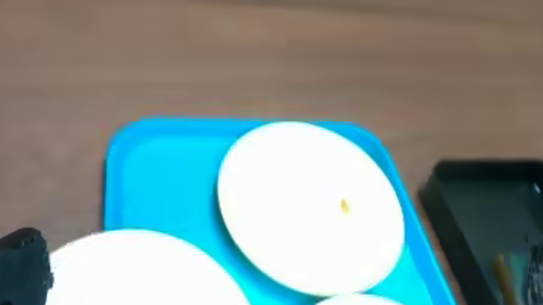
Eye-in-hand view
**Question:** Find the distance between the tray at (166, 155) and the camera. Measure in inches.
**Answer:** 19.0 in

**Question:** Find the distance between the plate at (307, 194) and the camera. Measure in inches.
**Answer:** 19.6 in

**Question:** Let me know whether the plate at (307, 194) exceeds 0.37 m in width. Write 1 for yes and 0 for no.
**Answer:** 0

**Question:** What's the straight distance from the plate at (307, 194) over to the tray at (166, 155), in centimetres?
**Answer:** 14.6 cm

